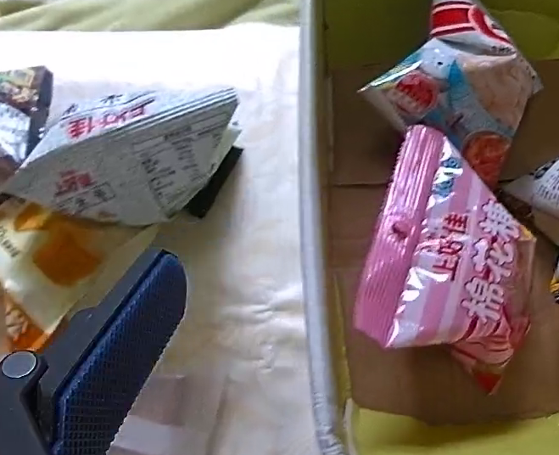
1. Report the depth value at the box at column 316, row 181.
approximately 20.6 centimetres
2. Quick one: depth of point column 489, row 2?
approximately 33.5 centimetres
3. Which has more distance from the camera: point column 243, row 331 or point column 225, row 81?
point column 225, row 81
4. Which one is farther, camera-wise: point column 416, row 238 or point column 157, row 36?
point column 157, row 36
